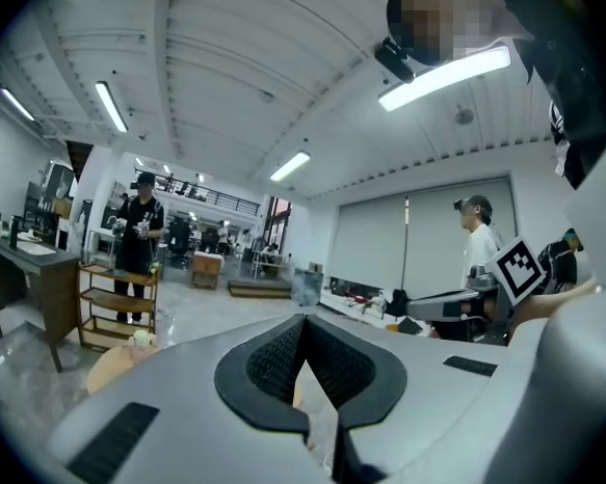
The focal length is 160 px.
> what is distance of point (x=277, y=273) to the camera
501.3 cm.
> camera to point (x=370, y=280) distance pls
Around 294.4 cm.
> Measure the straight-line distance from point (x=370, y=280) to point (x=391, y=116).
Roughly 273.9 cm.
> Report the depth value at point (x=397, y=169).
The depth is 244.3 cm.
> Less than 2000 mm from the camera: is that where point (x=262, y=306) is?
No
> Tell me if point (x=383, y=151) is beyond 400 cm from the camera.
No
